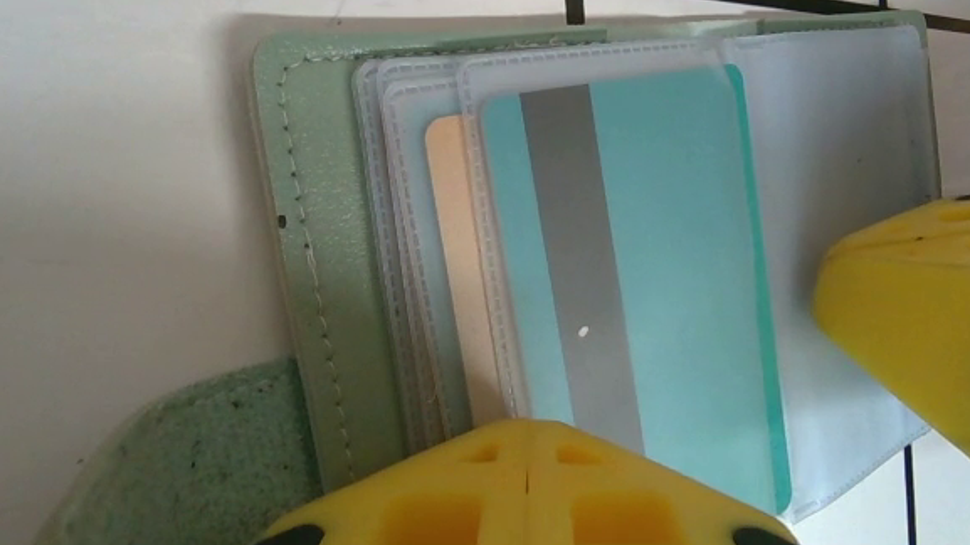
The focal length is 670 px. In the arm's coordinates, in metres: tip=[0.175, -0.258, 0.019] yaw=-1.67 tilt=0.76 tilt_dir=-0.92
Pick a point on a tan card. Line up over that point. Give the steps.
Tan card: at (466, 249)
Going straight down, the gripper lands at: (486, 433)
Error right in the picture ≈ -0.009 m
Error up in the picture ≈ 0.028 m
Picture right, in the arm's axes = (cos(yaw), sin(yaw)) = (cos(-1.67), sin(-1.67)) = (-0.099, -0.995)
Picture up, in the arm's axes = (-sin(yaw), cos(yaw)) = (0.995, -0.099)
Move = error right · picture right + error up · picture up = -0.009 · (-0.099, -0.995) + 0.028 · (0.995, -0.099) = (0.029, 0.006) m
Goal = tip + move = (0.175, -0.258) + (0.029, 0.006) = (0.204, -0.252) m
Distance to move = √(0.029² + 0.006²) = 0.030 m
Lined up to begin with (within 0.02 m)? 0.030 ≥ 0.02, so no
